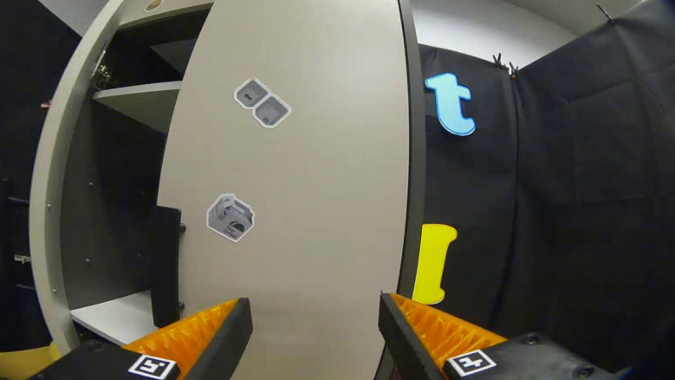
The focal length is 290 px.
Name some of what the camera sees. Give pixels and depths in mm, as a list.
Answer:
- shelf (144, 101): 339 mm

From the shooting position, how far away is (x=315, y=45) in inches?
9.45

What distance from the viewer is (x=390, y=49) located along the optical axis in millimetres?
249

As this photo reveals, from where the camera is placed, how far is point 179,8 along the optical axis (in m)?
0.29

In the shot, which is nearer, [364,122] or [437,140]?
[364,122]

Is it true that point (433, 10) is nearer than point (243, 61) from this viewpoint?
No

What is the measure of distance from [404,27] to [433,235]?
28.24 inches

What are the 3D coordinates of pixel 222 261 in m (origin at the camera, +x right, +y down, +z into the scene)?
(-0.096, 0.071, 0.214)

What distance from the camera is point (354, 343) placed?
0.722ft

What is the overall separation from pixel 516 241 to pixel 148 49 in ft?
4.06

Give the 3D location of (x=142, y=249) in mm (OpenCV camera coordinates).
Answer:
(-419, 157, 483)

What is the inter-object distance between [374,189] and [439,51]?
40.99 inches

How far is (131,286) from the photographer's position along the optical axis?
0.43m

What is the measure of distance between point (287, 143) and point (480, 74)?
3.529ft

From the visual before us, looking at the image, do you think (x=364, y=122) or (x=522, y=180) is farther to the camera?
(x=522, y=180)

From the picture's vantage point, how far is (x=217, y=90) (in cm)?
22.4

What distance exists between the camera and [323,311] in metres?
0.22

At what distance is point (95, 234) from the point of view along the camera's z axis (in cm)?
34.3
